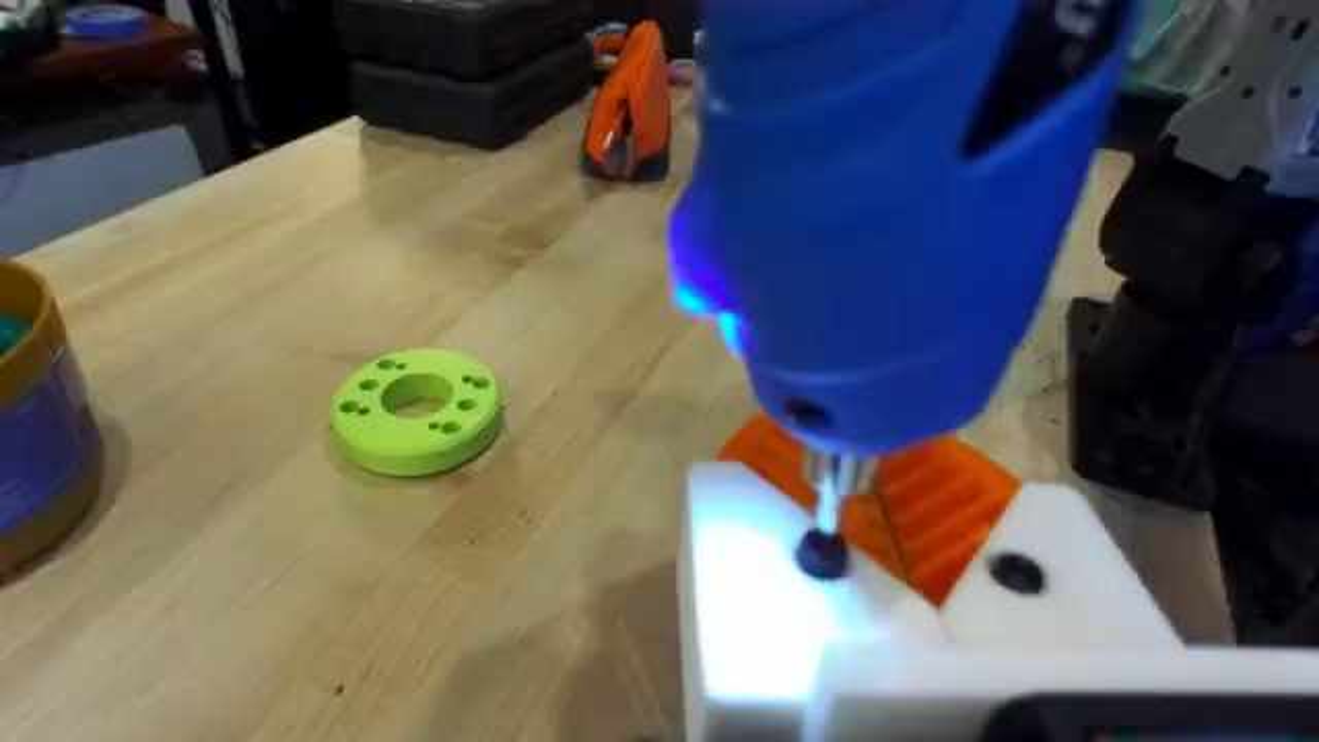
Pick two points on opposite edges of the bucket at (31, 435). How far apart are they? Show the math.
True size ≈ 11.3 cm
Edges: (52, 293), (52, 549)
Size in pixels = 549 − 293 = 256 px
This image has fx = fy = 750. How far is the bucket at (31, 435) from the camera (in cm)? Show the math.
Distance from the camera = focal length × true size ÷ size in pixels = 750 × 11.3 ÷ 256 = 33.1 cm
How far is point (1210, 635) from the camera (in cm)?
33.7
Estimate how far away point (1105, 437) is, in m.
0.425
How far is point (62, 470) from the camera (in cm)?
32.1
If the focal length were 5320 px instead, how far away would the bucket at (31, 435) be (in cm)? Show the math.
Distance from the camera = focal length × true size ÷ size in pixels = 5320 × 11.3 ÷ 256 = 234.8 cm
